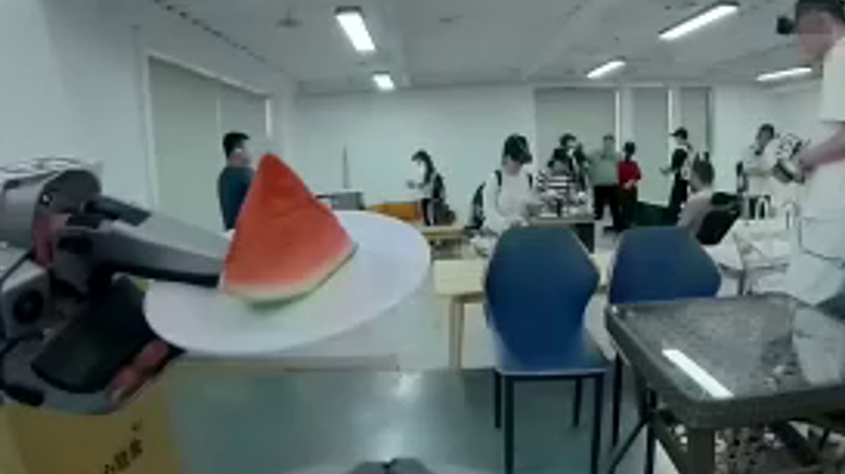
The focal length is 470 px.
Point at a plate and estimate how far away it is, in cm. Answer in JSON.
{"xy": [212, 323], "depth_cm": 21.4}
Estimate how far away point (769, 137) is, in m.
4.956
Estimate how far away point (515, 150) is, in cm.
332.6
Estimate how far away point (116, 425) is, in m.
1.092
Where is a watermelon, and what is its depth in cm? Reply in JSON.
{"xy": [289, 240], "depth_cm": 23.2}
